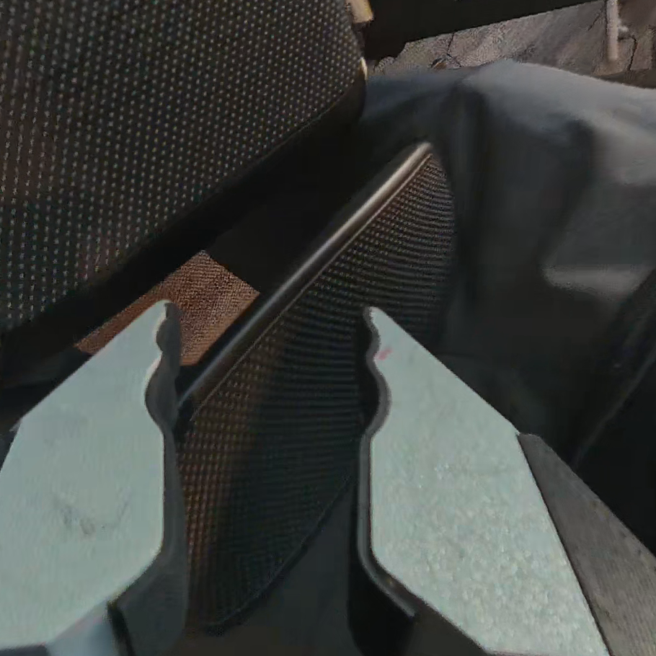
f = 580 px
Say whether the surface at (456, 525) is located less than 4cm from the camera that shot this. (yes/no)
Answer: No.
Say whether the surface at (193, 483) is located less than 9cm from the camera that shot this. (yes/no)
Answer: No.
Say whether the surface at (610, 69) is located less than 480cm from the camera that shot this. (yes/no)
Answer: Yes.
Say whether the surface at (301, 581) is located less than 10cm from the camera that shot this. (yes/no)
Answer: No.
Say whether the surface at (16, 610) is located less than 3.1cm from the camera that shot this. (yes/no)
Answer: No.
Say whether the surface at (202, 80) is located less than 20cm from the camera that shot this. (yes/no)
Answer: No.
